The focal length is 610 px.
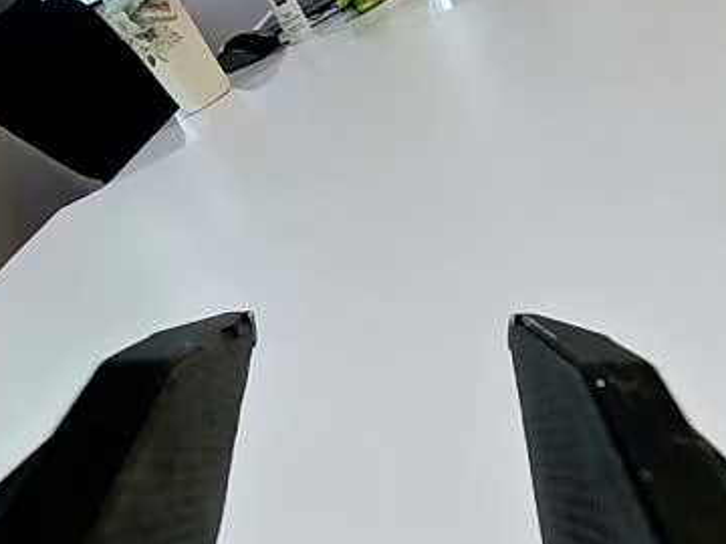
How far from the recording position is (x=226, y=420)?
90 mm

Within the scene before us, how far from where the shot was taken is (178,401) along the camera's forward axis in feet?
0.24

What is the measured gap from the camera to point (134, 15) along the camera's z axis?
0.74 m

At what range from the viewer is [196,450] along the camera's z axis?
0.250 feet

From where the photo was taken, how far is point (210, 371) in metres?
0.08

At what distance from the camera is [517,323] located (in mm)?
103

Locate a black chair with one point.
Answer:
(51,71)

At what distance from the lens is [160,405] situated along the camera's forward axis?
2.68 inches

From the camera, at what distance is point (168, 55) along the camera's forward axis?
2.522ft

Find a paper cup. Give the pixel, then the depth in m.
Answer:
(164, 33), 0.756 m
